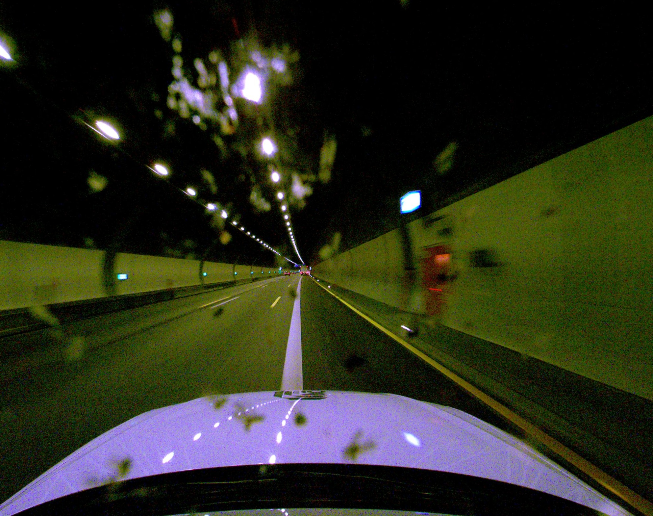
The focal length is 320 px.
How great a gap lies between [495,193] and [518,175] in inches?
28.7

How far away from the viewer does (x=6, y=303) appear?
1242 cm

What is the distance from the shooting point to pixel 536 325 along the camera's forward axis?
5.43m

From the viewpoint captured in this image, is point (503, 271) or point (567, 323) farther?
point (503, 271)

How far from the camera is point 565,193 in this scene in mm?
4970

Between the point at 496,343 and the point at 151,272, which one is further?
the point at 151,272

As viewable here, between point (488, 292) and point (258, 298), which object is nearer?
point (488, 292)

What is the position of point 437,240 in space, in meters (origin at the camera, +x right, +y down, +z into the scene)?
(3.03, -0.46, 9.36)

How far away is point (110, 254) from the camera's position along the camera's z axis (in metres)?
20.0

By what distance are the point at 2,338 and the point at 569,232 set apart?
11.9 m

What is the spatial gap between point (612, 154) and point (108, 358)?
317 inches

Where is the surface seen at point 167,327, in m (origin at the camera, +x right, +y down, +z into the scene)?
(-4.45, 1.92, 8.39)

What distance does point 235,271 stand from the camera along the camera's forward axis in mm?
61184

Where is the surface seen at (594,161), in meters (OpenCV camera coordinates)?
(3.37, -1.20, 4.47)

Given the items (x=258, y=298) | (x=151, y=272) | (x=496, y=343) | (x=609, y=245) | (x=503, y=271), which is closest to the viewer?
(x=609, y=245)

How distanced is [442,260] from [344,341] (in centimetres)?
417

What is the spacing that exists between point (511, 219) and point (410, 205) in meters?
3.46

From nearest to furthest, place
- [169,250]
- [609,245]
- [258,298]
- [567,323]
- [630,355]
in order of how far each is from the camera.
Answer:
[630,355]
[609,245]
[567,323]
[258,298]
[169,250]

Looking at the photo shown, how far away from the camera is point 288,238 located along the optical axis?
6160cm

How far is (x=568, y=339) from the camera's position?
475 cm

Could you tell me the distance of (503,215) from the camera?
21.0ft

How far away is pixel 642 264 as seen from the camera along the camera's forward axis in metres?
4.01

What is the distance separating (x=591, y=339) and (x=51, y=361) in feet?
27.3
